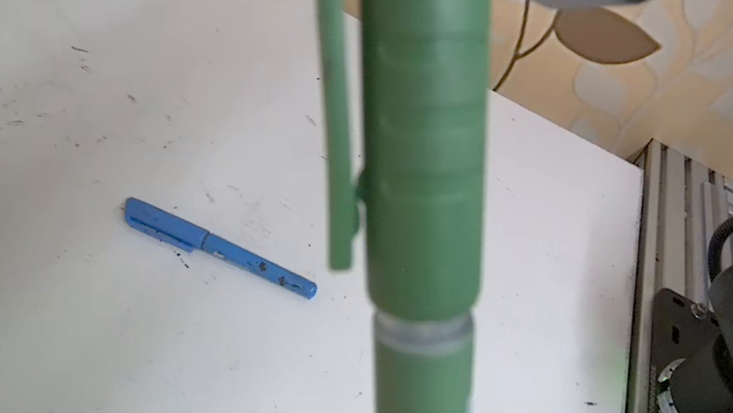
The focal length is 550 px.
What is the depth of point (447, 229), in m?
0.055
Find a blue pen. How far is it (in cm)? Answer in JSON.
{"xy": [151, 219], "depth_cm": 36.8}
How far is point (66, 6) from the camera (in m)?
0.487
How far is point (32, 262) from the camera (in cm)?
33.6
